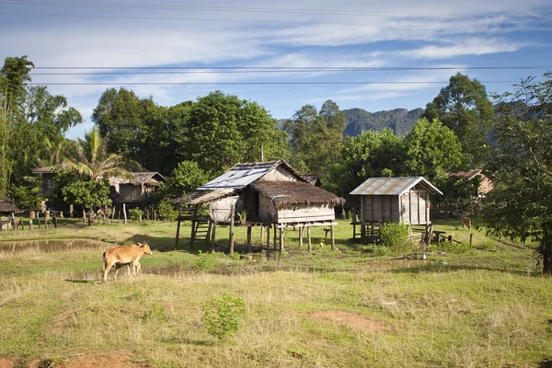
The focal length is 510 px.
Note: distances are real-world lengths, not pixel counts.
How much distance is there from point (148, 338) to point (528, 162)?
12.6 meters

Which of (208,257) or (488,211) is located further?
(208,257)

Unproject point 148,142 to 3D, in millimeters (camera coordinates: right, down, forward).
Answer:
(-14845, -4877, 59281)

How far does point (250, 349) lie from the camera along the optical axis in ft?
29.7

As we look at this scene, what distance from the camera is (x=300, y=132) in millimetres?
76875

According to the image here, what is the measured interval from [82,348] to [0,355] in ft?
4.81

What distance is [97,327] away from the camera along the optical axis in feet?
35.5

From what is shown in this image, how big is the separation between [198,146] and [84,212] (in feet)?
41.7

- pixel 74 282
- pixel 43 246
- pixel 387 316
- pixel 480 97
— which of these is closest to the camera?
pixel 387 316

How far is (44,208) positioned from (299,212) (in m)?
30.2

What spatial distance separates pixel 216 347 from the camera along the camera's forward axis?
9.26m

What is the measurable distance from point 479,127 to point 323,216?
32.5 meters

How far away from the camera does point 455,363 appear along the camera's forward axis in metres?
8.54

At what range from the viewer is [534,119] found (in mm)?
17484

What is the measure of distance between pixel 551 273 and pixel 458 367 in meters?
10.4

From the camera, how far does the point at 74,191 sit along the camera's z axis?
133 feet

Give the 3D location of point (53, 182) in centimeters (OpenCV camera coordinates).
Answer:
(-2249, -14, 5150)

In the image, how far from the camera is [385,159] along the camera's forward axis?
4450 centimetres

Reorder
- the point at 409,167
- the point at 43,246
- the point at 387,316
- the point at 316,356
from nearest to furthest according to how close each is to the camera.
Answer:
the point at 316,356 → the point at 387,316 → the point at 43,246 → the point at 409,167

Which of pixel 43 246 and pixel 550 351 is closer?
pixel 550 351

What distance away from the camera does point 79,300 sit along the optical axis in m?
13.2

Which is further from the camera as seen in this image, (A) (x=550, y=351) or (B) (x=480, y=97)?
(B) (x=480, y=97)

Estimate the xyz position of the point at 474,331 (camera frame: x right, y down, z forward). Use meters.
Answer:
(4.07, 3.03, 10.44)
